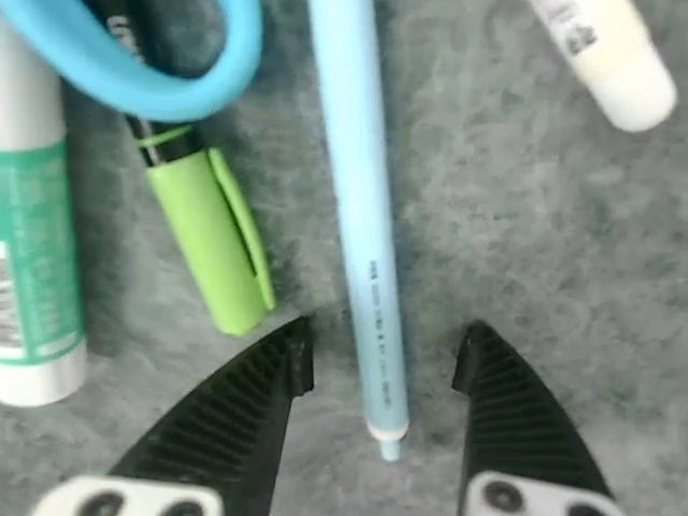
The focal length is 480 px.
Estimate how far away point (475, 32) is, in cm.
9.4
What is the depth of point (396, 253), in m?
0.113
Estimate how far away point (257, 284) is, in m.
0.109
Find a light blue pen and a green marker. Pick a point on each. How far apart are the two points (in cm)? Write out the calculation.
Light blue pen: pixel (360, 216), depth: about 10.1 cm
Green marker: pixel (210, 237), depth: about 10.1 cm
Difference in the image plane: about 3.2 cm
Depth difference = 10.1 - 10.1 = 0.0 cm
Straight-line distance = sqrt(difference in the image plane^2 + depth difference^2) = sqrt(3.2^2 + 0.0^2) = 3.2 cm
